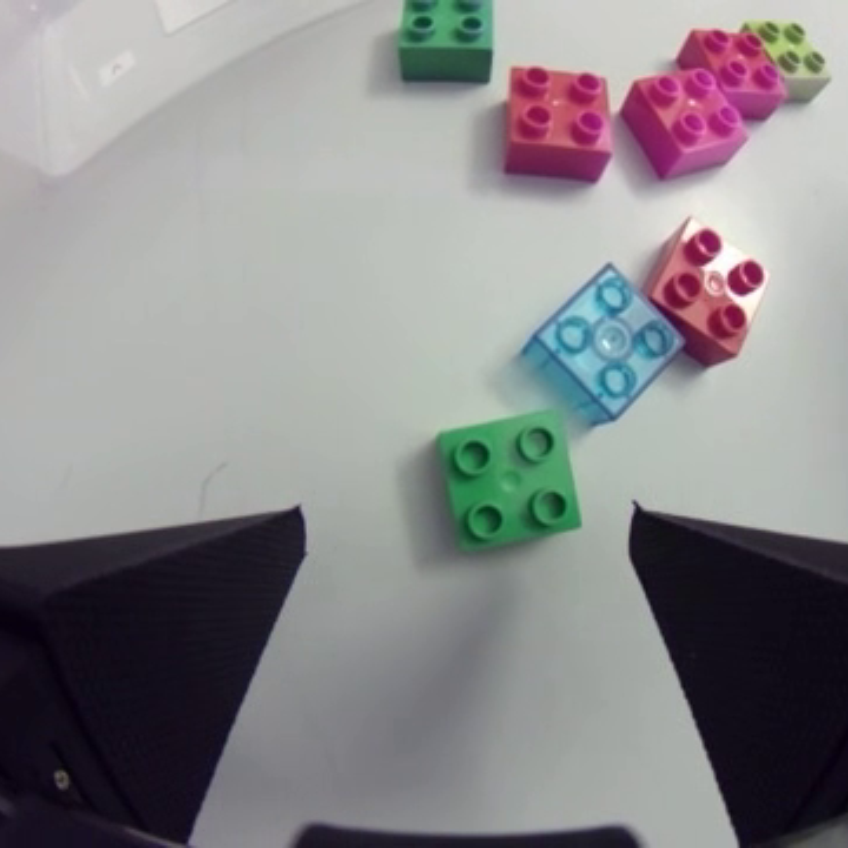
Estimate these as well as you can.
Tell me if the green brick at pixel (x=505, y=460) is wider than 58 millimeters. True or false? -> False
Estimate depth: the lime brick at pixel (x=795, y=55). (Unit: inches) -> Close to 6.0 inches.
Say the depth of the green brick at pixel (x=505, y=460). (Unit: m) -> I'd estimate 0.139 meters.
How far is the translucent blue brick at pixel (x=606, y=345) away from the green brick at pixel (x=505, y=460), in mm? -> roughly 41 millimeters
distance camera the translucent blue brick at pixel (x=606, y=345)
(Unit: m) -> I'd say 0.138 meters.
